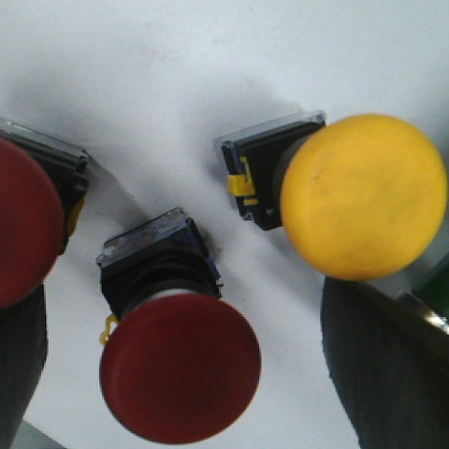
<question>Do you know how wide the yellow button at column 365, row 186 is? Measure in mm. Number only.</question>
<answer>38</answer>
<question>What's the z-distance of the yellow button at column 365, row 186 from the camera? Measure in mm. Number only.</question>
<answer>101</answer>
